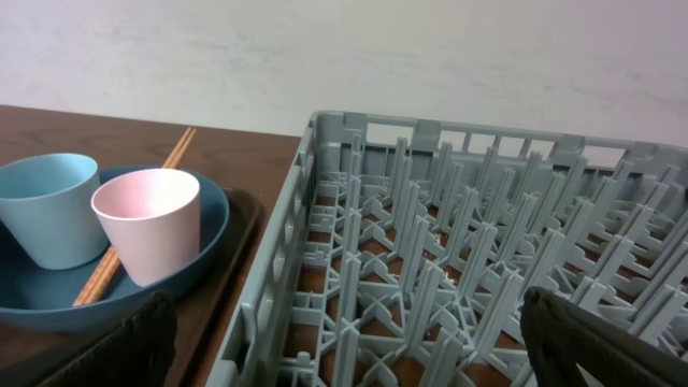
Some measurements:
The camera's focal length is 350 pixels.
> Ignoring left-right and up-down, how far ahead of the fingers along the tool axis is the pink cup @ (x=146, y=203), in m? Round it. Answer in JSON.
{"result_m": 0.20}
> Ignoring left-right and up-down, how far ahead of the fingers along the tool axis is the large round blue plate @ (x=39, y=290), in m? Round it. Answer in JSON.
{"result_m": 0.15}
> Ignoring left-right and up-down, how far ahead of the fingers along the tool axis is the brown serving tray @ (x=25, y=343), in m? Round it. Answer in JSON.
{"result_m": 0.11}
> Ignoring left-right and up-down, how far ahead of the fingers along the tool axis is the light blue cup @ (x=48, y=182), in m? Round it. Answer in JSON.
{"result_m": 0.21}
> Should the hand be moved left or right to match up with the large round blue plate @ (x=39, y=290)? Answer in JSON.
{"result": "left"}
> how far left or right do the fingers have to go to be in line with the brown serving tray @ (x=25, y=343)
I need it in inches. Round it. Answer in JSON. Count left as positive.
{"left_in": 9}
